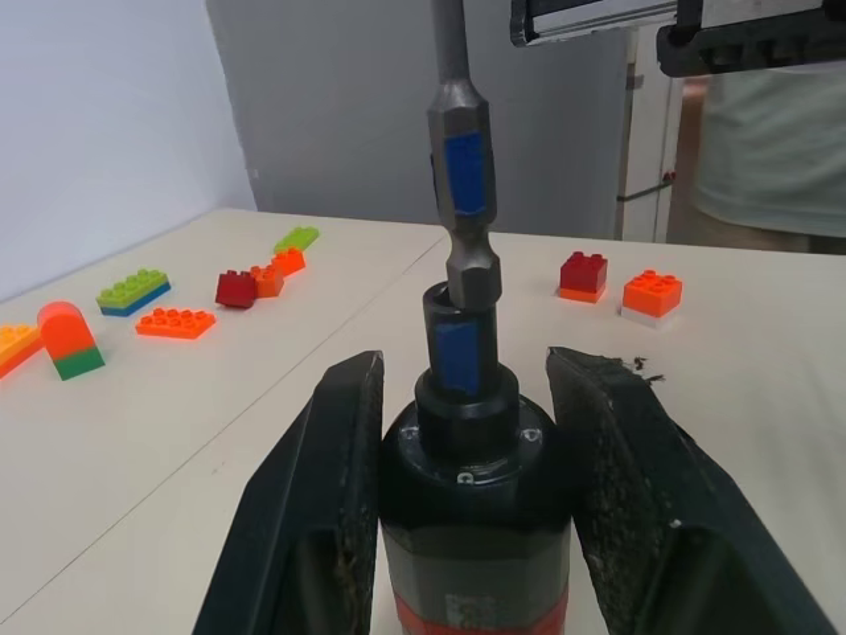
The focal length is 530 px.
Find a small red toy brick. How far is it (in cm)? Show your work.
Pixel: (235, 287)
Edges: (216, 287), (256, 291)
Apparent span = √((256 − 216)² + (291 − 287)²) = 40 px
Actual span ≈ 3.4 cm
Distance from the camera = focal length × actual span ÷ apparent span = 530 × 3.4 ÷ 40 = 45.0 cm
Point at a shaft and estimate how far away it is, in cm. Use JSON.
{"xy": [459, 118], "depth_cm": 6.7}
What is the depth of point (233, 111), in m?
0.76
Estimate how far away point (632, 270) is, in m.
0.45
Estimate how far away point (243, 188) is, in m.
0.79
